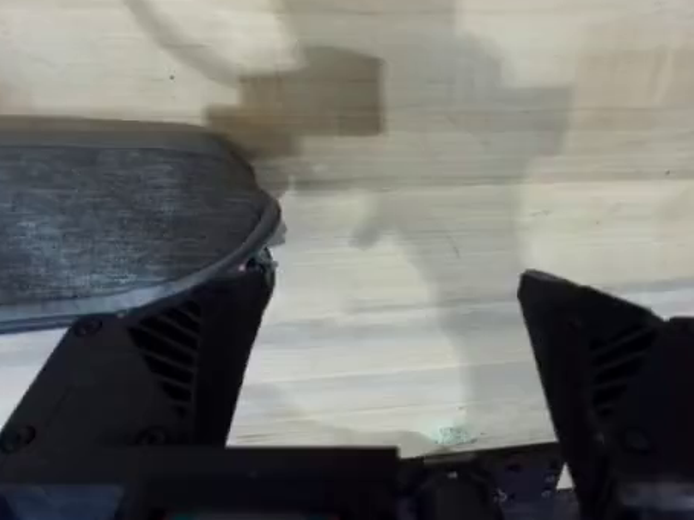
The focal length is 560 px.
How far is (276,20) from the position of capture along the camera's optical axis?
0.26m

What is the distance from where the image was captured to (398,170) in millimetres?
304

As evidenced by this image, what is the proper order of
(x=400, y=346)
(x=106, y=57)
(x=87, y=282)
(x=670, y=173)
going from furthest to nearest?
(x=400, y=346) → (x=670, y=173) → (x=106, y=57) → (x=87, y=282)

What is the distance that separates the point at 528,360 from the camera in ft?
1.31

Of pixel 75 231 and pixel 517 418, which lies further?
pixel 517 418

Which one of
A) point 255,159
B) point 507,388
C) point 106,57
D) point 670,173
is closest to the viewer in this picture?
point 106,57

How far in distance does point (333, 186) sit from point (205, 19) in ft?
0.34

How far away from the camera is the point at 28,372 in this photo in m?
0.36

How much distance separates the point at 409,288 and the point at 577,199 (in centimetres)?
11.6

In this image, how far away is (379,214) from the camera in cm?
31.8

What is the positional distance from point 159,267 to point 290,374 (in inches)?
6.79

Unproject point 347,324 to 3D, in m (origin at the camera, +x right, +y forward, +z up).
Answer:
(0.000, 0.363, -0.041)

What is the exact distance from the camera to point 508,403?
0.42 m

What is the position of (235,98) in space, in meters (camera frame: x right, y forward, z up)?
(-0.054, 0.274, 0.079)

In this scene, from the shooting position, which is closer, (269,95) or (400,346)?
(269,95)

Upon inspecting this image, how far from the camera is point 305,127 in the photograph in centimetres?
28.5

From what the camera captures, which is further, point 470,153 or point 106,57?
point 470,153

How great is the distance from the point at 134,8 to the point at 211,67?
39mm

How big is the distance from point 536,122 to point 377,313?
0.15 meters

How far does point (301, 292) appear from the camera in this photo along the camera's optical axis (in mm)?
345

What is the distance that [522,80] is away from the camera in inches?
11.04

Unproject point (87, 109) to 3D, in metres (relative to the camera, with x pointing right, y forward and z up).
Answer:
(-0.121, 0.271, 0.071)

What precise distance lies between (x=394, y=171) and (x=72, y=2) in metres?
0.17
